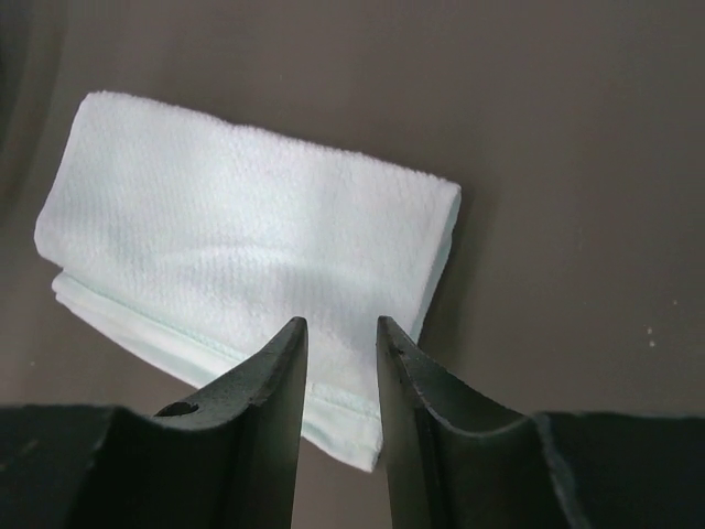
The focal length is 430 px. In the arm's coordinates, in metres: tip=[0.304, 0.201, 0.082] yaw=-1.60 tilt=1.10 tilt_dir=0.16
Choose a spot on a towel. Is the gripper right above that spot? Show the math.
Towel: pixel (196, 230)
Spot straight below the gripper: (392, 335)
Gap right in the picture ~ -0.108 m
Gap up in the picture ~ 0.058 m
Picture right, in the arm's axes = (cos(yaw), sin(yaw)) = (cos(-1.60), sin(-1.60)) = (-0.029, -1.000)
Picture up, in the arm's axes = (-sin(yaw), cos(yaw)) = (1.000, -0.029)
Move = gap right * picture right + gap up * picture up = -0.108 * (-0.029, -1.000) + 0.058 * (1.000, -0.029) = (0.061, 0.106) m
Goal = tip + move = (0.304, 0.201) + (0.061, 0.106) = (0.365, 0.307) m
Length of the move = sqrt(0.061**2 + 0.106**2) = 0.122 m
Lined up (within 0.02 m)? 0.122 >= 0.02, so no
